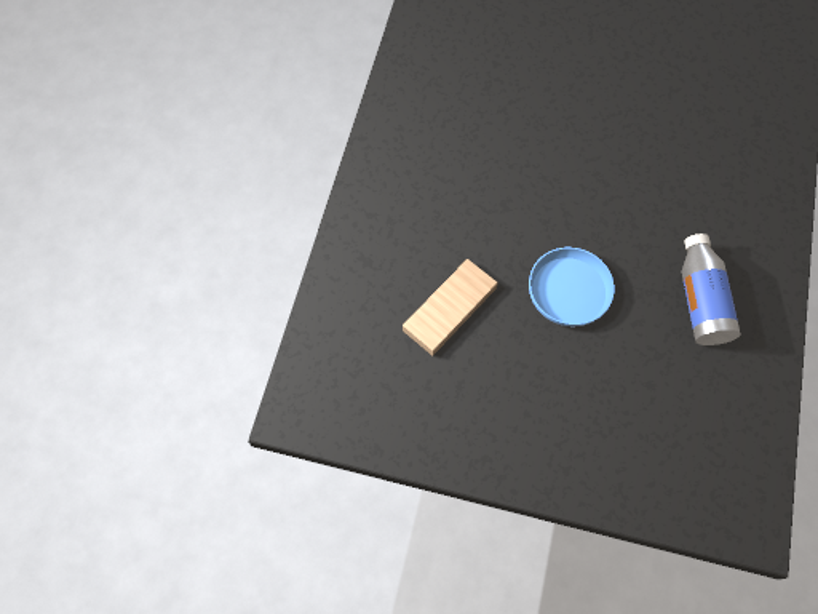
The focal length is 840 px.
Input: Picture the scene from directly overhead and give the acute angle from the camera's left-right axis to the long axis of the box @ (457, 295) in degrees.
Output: 48°.
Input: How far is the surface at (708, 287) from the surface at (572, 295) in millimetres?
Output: 164 mm.
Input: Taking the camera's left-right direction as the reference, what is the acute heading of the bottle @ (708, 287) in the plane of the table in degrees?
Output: 87°.
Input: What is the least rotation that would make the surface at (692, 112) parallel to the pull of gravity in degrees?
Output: 90°.
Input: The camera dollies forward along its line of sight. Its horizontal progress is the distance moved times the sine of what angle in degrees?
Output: 23°.
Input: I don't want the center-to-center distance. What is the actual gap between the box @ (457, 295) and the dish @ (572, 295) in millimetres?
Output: 39 mm.
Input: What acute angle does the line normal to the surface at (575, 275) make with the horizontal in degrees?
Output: 90°.
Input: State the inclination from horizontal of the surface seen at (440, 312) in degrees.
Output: 0°.
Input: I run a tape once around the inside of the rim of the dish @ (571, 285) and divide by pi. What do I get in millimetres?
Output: 103 mm.
